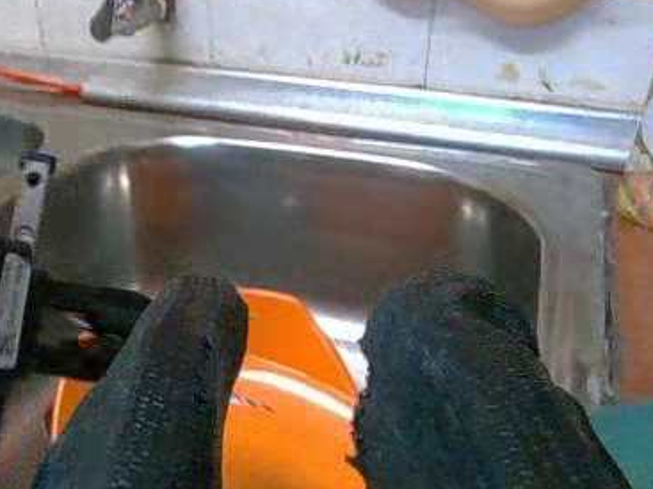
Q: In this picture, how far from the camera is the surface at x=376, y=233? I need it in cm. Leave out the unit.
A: 51.8
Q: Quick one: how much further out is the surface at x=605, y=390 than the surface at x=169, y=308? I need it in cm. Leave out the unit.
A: 22.8
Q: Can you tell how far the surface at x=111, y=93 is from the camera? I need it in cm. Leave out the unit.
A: 61.5
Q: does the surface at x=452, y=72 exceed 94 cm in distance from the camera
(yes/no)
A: no
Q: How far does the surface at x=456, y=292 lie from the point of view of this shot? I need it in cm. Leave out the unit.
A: 9.4
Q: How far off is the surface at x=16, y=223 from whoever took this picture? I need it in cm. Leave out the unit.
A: 22.2
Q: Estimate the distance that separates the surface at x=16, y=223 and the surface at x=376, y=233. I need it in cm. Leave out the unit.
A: 32.5
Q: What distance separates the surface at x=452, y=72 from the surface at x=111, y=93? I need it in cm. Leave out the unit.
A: 29.2
